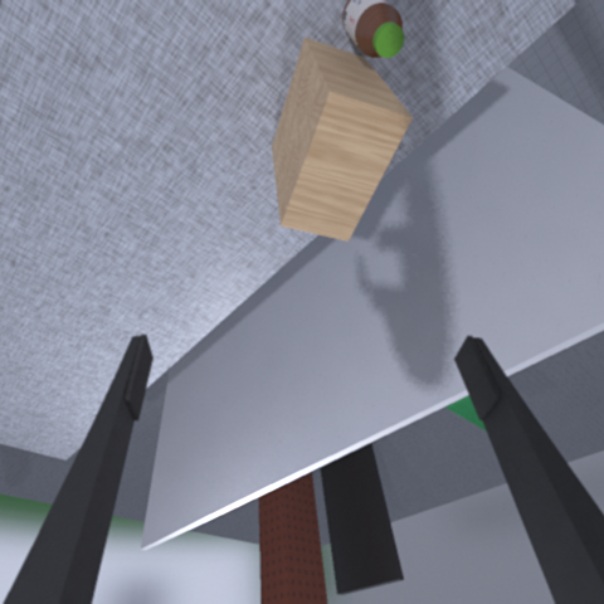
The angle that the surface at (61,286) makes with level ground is 0 deg.
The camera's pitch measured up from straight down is 45 deg.
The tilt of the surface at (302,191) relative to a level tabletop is 1 deg.
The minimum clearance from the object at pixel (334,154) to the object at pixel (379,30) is 1.7 centimetres.
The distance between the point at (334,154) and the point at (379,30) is 13.5 centimetres.
